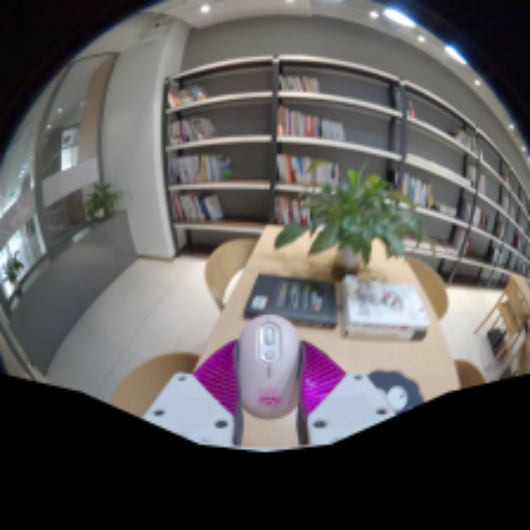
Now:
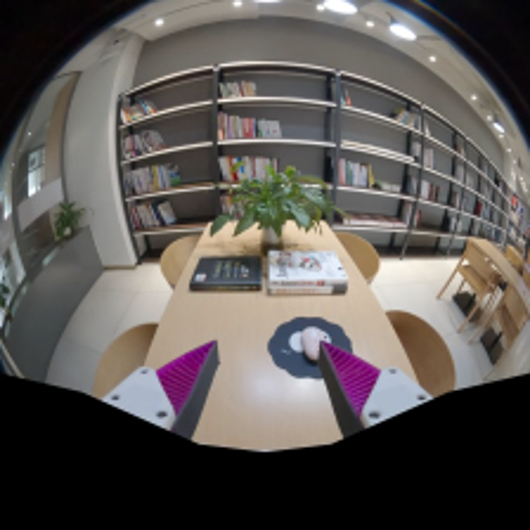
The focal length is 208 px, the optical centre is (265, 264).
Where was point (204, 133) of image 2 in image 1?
[261, 127]
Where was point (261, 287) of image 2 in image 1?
[336, 325]
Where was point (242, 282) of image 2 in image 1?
[314, 317]
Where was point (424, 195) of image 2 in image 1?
[476, 222]
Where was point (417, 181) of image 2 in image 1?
[471, 206]
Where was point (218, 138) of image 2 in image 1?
[278, 134]
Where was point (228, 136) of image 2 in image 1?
[288, 132]
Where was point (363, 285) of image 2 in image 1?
[437, 328]
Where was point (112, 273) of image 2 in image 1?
[146, 262]
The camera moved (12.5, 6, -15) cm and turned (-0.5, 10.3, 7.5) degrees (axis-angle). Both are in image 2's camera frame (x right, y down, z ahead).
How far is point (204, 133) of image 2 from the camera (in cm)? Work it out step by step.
Same point in image 1: (261, 127)
Lens distortion: too large to triangulate
Depth by eye ≈ 177.1 cm
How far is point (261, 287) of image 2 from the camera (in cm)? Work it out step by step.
Same point in image 1: (336, 325)
Lens distortion: too large to triangulate
Depth by eye ≈ 68.1 cm
